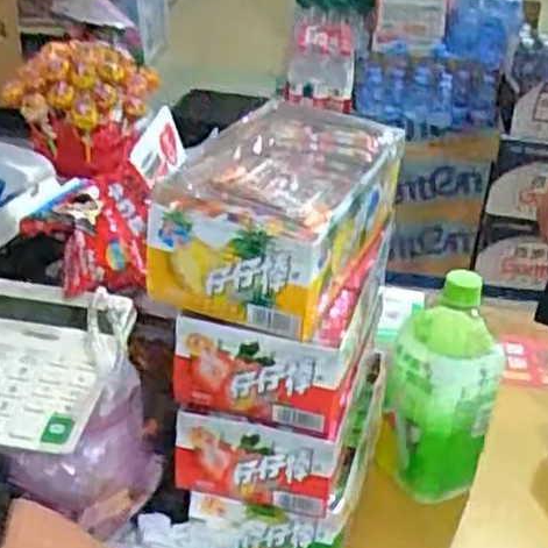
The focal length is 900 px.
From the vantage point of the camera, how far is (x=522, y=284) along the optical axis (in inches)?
100.27

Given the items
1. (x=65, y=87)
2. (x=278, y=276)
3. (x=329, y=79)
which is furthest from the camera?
(x=329, y=79)

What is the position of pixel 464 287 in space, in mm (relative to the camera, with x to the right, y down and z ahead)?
(155, 11, 722)

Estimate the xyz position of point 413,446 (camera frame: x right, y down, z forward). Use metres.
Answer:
(0.123, 0.152, 0.780)

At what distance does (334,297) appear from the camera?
0.680 metres

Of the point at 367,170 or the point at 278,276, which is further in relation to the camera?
the point at 367,170

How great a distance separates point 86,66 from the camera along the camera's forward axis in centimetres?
90.3

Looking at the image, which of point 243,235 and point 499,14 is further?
point 499,14

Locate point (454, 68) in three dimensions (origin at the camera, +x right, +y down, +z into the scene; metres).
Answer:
(0.464, -0.528, 2.327)

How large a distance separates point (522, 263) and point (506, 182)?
265 millimetres

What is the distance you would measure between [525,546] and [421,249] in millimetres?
1914

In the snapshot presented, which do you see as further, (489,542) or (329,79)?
(329,79)

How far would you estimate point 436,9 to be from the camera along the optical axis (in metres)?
2.302

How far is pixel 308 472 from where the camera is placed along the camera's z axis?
2.157 ft

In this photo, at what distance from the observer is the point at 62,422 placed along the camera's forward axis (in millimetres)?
618

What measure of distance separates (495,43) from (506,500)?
5.813ft

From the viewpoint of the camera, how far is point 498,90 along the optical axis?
2.365 metres

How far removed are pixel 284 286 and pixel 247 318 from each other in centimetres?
4.1

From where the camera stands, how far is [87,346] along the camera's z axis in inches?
26.87

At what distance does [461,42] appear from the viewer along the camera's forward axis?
2337 mm

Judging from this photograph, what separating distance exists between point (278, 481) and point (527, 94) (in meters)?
1.914

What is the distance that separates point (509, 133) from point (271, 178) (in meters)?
1.816

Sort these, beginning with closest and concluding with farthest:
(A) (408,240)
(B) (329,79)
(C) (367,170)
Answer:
1. (C) (367,170)
2. (B) (329,79)
3. (A) (408,240)
